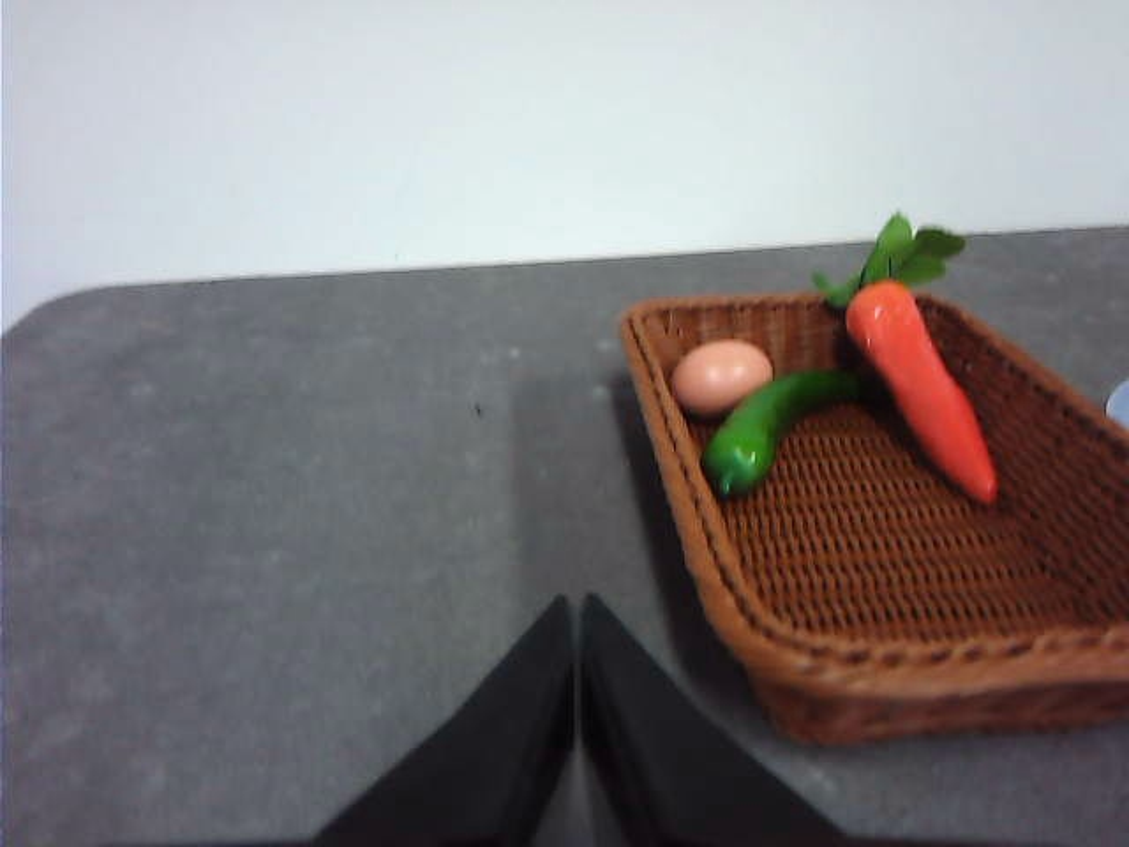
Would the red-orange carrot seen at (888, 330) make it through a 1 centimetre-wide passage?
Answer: No
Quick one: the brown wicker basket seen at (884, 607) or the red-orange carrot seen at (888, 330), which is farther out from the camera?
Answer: The red-orange carrot
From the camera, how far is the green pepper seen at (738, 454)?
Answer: 14.4 inches
